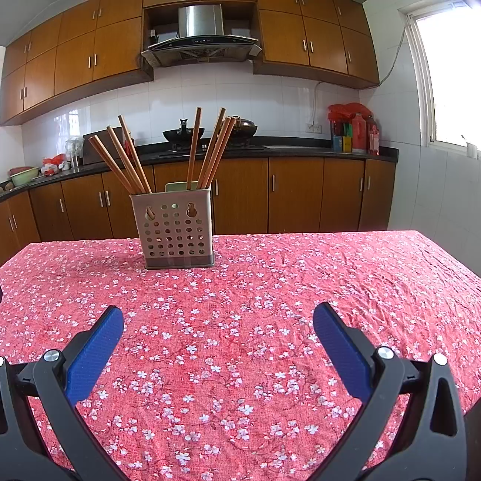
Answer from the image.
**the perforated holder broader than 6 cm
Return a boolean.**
True

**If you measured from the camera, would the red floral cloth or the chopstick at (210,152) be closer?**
The red floral cloth

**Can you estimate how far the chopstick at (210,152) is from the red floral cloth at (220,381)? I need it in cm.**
29.5 cm

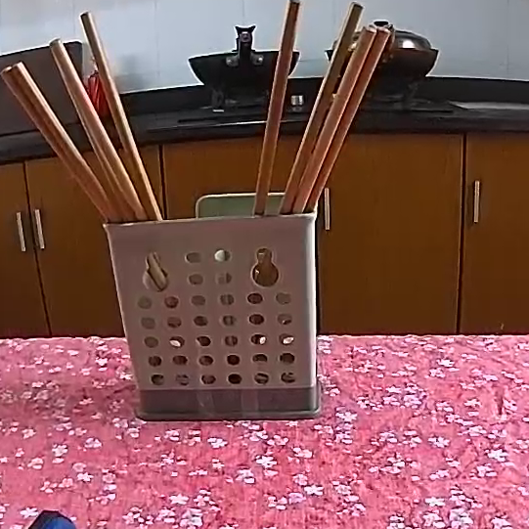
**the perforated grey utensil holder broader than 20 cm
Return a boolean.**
False

